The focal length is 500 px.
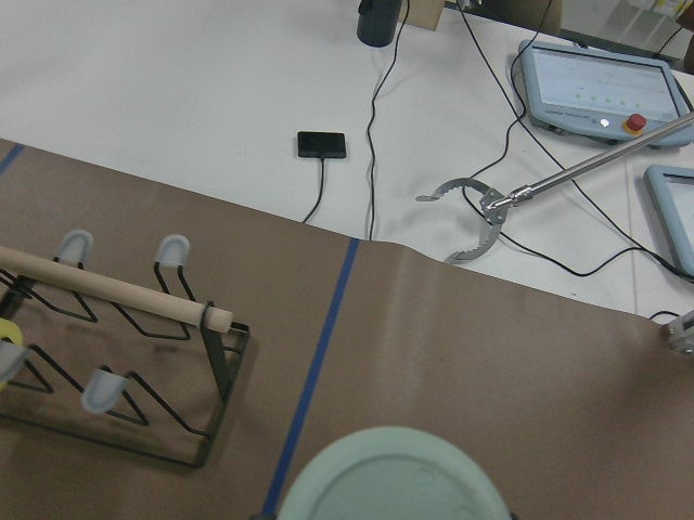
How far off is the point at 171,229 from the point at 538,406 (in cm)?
42.0

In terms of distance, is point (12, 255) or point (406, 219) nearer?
point (12, 255)

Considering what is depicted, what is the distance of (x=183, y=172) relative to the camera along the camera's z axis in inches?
28.24

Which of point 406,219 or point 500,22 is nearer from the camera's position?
point 406,219

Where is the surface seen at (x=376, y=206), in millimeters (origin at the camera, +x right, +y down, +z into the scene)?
(43, -81, 734)

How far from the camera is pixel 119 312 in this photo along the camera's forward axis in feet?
1.599

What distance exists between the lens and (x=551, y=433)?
482mm

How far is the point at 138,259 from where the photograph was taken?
1.705ft

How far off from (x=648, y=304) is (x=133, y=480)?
0.683m

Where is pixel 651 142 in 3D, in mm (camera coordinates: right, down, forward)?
(501, -197, 826)

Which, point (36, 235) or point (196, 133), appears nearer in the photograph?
point (36, 235)

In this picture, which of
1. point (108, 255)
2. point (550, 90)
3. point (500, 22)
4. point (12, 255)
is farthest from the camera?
point (500, 22)

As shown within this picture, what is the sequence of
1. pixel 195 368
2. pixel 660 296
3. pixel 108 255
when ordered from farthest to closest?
1. pixel 660 296
2. pixel 108 255
3. pixel 195 368

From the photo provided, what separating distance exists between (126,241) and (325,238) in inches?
8.31

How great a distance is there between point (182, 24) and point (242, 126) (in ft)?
0.900

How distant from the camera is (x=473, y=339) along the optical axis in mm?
523

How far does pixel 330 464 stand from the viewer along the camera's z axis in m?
0.186

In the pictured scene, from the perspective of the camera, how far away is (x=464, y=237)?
28.66 inches

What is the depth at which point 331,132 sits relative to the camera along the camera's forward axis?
78.5 centimetres

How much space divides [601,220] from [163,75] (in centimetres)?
73.4

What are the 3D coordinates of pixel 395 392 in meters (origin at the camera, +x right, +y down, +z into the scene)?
(0.046, 0.125, 0.482)

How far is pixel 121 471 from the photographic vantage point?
1.364 feet

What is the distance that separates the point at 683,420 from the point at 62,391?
0.597 meters
